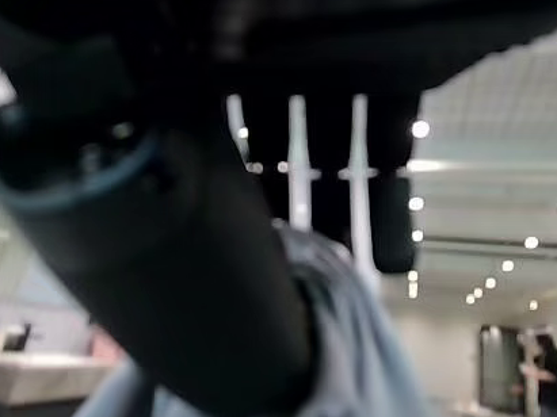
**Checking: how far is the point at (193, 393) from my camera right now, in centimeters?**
About 9 cm

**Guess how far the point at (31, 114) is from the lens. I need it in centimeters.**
About 7 cm

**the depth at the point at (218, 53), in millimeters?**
About 71 mm

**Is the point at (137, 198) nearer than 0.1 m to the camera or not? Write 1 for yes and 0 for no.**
1

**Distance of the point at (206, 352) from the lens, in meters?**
About 0.09 m

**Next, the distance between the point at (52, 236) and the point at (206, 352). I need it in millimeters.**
About 36 mm

